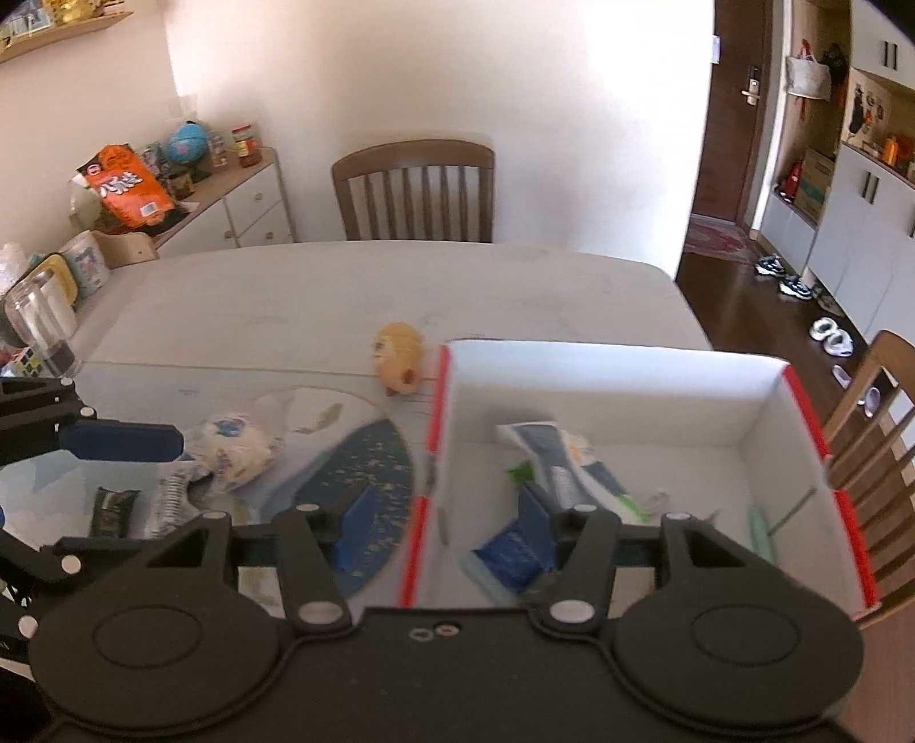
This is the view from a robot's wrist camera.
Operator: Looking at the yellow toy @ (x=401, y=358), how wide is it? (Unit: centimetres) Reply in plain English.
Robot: The width of the yellow toy @ (x=401, y=358) is 4.5 cm.
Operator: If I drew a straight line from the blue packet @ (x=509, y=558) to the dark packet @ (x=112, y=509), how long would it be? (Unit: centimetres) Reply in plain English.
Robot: The actual distance between the blue packet @ (x=509, y=558) and the dark packet @ (x=112, y=509) is close to 35.3 cm.
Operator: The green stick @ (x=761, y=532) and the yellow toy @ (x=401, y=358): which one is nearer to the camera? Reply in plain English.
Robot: In this photo, of the green stick @ (x=761, y=532) and the yellow toy @ (x=401, y=358), the one closer to the camera is the green stick.
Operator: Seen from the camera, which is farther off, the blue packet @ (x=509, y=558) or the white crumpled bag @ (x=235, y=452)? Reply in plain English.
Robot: In terms of distance to the camera, between the blue packet @ (x=509, y=558) and the white crumpled bag @ (x=235, y=452) the larger belongs to the white crumpled bag.
